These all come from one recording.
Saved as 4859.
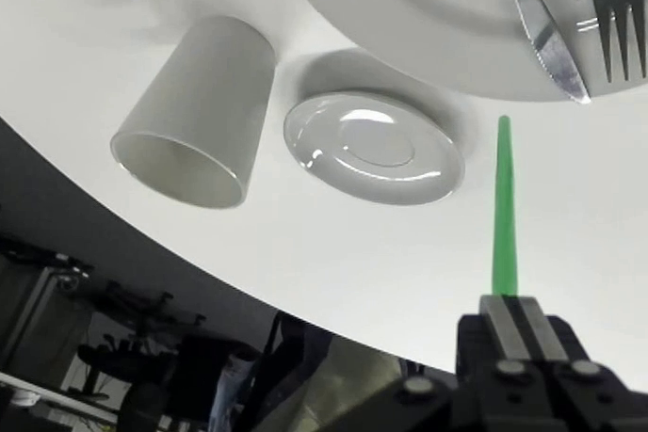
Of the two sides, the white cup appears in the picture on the left.
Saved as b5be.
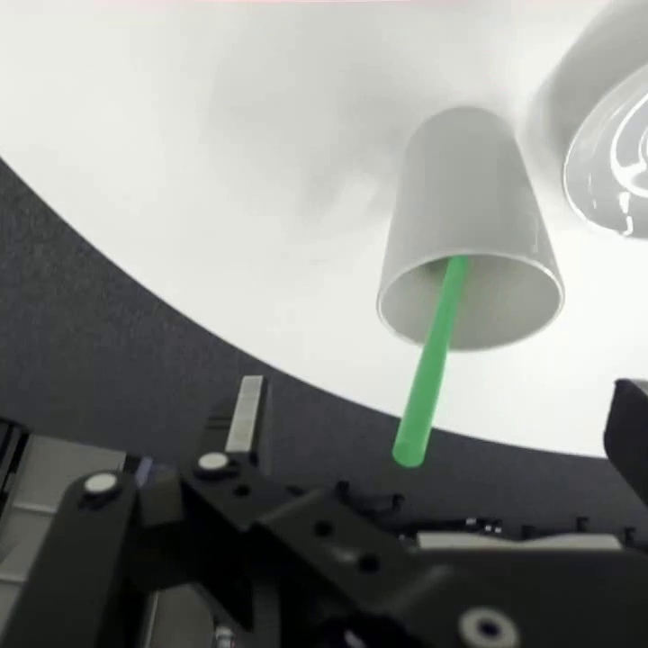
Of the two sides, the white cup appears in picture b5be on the right.
